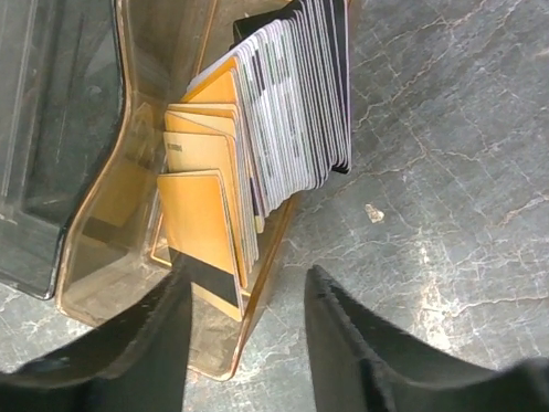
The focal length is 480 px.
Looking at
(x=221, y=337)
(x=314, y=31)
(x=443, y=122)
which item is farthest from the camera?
(x=443, y=122)

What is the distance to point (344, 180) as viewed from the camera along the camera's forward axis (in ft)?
0.730

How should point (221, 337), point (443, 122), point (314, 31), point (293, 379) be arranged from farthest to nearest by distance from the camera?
1. point (293, 379)
2. point (443, 122)
3. point (221, 337)
4. point (314, 31)

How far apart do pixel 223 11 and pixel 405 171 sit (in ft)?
0.366

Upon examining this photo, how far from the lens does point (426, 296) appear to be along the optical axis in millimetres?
222

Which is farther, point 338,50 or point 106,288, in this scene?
point 106,288

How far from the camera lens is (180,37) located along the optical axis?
0.737 ft

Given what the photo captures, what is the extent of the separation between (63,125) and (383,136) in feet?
0.542

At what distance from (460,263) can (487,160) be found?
4.6 cm

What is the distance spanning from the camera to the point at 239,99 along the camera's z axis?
154mm

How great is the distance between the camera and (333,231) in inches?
8.94

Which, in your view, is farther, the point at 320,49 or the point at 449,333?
the point at 449,333

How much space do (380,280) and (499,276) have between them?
2.01 inches

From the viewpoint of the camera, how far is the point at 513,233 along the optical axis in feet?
0.687

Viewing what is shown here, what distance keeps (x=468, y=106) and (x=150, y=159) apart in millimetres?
143

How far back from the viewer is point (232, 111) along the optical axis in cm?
15.5

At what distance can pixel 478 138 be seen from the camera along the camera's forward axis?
20.7 centimetres

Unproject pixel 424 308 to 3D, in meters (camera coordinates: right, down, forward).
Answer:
(0.069, 0.048, 0.223)

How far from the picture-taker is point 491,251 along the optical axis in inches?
8.37

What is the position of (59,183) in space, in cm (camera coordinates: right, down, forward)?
(-11.9, -1.2, 25.7)

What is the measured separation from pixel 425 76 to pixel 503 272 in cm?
9.2

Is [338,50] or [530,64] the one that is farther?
[530,64]

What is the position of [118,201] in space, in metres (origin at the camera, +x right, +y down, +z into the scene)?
(-0.070, -0.002, 0.210)
